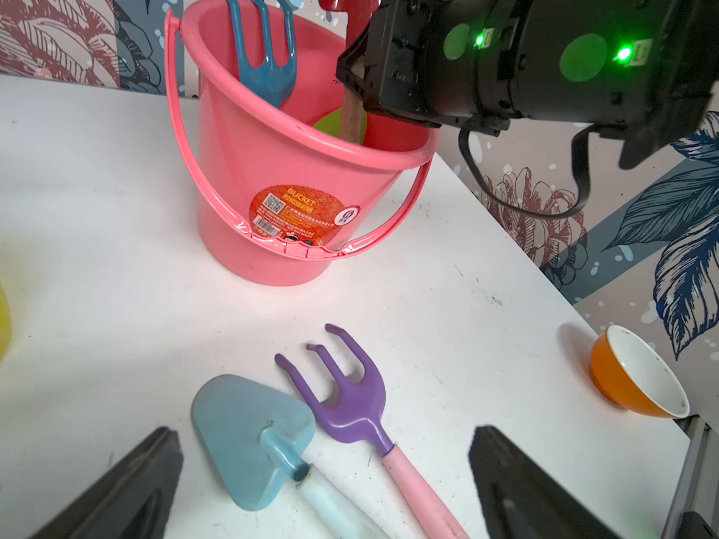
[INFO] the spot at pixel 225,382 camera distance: 24cm
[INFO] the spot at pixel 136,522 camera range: 8cm
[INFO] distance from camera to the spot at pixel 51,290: 22cm
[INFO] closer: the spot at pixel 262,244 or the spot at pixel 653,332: the spot at pixel 262,244
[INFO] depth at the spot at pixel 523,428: 37cm
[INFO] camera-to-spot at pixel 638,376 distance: 49cm
